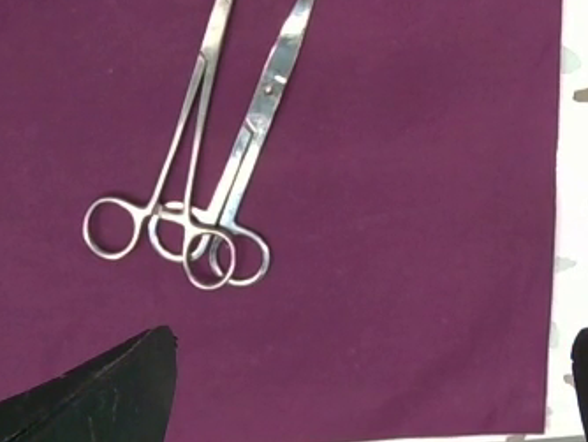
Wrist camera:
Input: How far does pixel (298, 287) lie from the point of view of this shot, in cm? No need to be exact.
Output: 32 cm, roughly.
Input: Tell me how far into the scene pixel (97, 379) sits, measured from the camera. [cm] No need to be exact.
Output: Looks like 11 cm.
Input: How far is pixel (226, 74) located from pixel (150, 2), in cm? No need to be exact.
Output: Approximately 4 cm.
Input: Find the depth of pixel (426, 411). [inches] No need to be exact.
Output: 13 in or so.
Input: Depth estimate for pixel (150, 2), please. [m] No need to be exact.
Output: Depth: 0.29 m.
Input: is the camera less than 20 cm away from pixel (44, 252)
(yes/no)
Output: no
